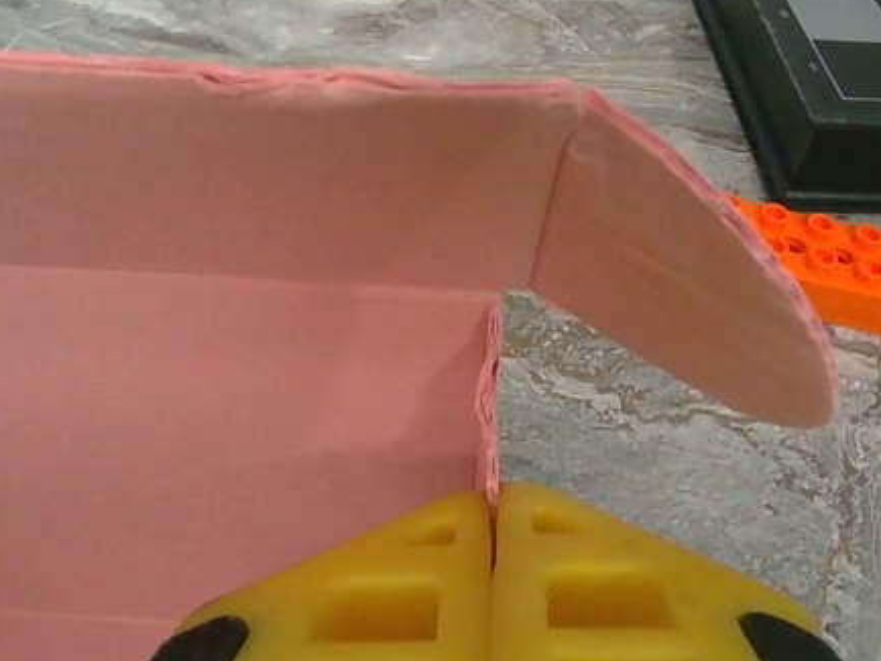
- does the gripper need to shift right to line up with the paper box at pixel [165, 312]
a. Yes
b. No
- b. No
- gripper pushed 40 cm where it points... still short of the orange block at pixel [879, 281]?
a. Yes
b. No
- b. No
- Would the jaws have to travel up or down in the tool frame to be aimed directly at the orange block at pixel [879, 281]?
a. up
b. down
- b. down
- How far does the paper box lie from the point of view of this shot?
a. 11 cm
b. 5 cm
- a. 11 cm
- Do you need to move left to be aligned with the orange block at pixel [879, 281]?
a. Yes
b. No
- b. No
